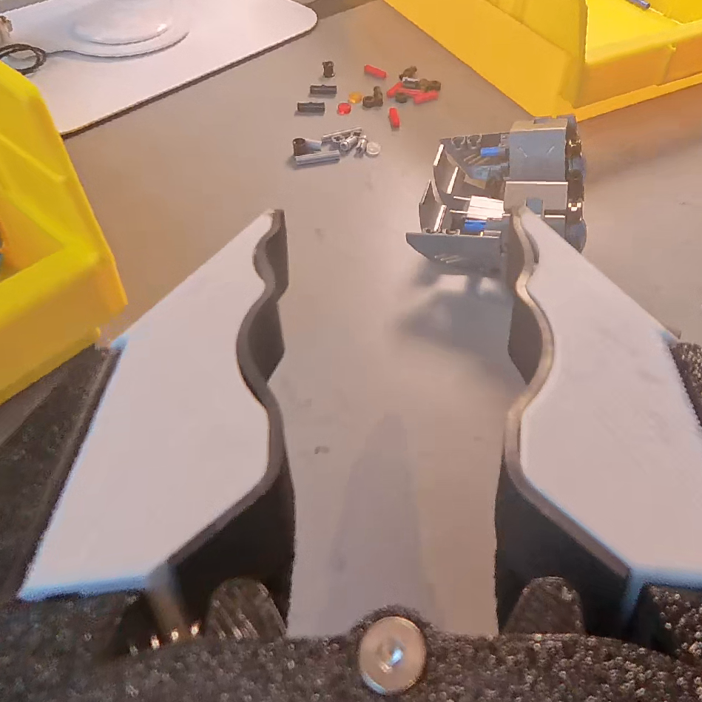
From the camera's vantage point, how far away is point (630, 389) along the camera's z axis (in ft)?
0.272

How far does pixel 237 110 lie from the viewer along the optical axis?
0.341m

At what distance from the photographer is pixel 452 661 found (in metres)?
0.055

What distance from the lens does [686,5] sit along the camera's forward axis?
1.278ft

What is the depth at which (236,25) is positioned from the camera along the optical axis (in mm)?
402

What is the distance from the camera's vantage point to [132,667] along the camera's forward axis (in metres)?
0.057

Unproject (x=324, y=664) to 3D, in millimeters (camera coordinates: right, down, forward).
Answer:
(-2, 26, 56)

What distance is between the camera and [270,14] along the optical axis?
16.22 inches

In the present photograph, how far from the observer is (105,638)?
0.063m

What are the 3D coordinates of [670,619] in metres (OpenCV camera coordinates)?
(0.032, 0.026, 0.060)

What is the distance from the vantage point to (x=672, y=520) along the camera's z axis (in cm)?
6.7
